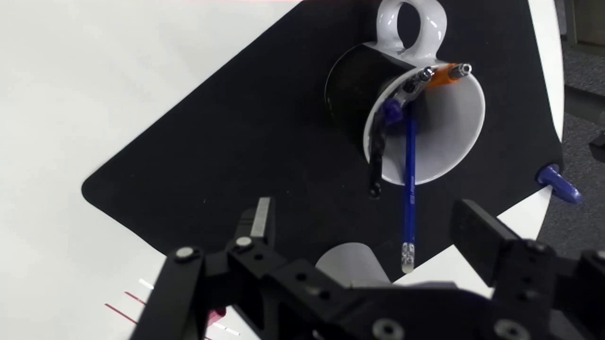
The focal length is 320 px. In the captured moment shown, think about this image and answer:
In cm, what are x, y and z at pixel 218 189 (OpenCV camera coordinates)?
(-7.9, 2.0, 32.3)

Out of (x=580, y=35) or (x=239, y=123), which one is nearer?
(x=239, y=123)

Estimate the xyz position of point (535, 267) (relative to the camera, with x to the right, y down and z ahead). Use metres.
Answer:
(0.071, 0.029, 0.096)

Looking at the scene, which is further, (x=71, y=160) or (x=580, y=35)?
(x=580, y=35)

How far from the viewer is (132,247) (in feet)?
1.106

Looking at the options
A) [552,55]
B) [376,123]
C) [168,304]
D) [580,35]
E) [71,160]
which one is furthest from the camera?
[580,35]

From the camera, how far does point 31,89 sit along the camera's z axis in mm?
247

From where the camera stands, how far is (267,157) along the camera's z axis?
1.042ft

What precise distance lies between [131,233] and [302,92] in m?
0.222

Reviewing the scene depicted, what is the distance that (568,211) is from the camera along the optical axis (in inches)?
68.47

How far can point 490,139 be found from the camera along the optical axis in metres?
0.368

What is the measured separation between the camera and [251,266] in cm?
10.2

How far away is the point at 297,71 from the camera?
28.3 cm

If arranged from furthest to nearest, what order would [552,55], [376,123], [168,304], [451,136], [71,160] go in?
[552,55], [71,160], [451,136], [376,123], [168,304]

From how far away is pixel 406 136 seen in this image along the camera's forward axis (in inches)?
10.33

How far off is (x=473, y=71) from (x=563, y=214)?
6.306 ft

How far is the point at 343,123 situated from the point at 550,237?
83.60 inches

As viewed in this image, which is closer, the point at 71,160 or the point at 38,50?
the point at 38,50

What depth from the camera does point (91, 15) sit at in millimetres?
232

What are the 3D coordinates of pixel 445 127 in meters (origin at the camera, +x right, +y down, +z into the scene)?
(0.116, -0.033, 0.253)

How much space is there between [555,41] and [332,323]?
391 millimetres

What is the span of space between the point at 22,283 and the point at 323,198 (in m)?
0.321

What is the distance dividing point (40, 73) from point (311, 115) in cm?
21.6
